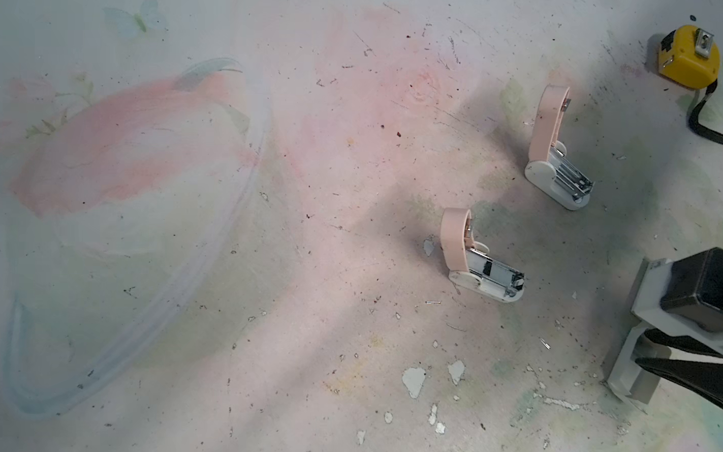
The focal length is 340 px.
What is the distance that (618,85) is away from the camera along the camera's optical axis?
1.279ft

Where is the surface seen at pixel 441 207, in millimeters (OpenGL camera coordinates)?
(68, 12, -298)

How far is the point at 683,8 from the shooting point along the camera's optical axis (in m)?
0.433

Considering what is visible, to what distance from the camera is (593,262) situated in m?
0.314

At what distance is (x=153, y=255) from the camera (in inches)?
9.47

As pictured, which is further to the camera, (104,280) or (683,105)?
(683,105)

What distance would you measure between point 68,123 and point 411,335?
289mm

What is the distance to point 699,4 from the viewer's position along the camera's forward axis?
0.440 m

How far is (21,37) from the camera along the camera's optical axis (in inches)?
10.86

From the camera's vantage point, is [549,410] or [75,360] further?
[549,410]

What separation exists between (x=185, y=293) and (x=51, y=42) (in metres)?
0.205

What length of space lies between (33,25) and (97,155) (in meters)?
0.109

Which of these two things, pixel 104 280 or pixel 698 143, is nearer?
pixel 104 280

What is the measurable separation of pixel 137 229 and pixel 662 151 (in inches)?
19.40

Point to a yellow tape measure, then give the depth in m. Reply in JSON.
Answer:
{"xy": [687, 56], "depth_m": 0.369}

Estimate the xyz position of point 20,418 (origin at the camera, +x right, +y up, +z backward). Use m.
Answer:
(-0.206, -0.108, -0.194)

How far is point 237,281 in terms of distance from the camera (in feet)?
0.805

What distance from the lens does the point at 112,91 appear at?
27.5 centimetres
